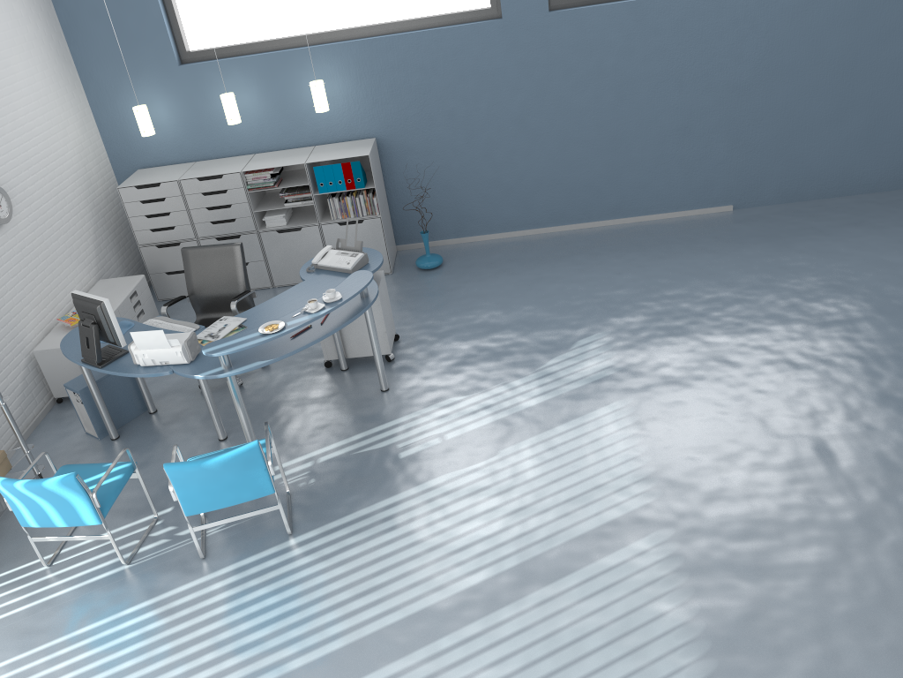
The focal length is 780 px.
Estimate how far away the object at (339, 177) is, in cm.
696.8
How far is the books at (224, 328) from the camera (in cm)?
510.3
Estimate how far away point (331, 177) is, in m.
6.935
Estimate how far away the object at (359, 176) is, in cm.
695.4
